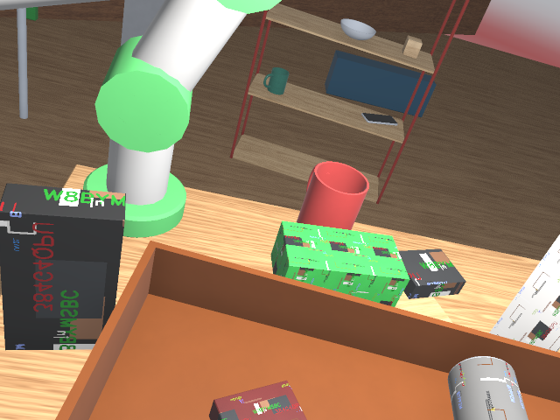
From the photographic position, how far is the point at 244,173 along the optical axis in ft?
7.07

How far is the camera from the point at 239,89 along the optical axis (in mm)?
2768

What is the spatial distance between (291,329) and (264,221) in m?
0.21

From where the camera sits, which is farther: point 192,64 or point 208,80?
point 208,80

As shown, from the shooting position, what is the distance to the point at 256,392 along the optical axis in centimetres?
52.5

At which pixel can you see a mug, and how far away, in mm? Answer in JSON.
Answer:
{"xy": [331, 201], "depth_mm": 709}

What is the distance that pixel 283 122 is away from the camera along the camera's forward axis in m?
2.60

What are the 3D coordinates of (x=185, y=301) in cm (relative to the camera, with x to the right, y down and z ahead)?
(-10.8, 10.6, 62.8)

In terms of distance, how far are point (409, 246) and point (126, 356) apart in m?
0.47

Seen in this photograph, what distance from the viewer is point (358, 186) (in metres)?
0.76

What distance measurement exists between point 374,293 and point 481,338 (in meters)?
0.14

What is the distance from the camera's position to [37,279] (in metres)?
0.48

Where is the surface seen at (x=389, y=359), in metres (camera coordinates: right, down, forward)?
(0.132, 0.179, 0.639)

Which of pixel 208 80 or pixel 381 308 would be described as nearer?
pixel 381 308

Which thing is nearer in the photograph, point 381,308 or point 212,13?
point 212,13

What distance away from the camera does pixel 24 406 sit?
0.49 meters

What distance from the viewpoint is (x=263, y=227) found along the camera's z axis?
784mm

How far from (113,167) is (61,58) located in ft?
6.98
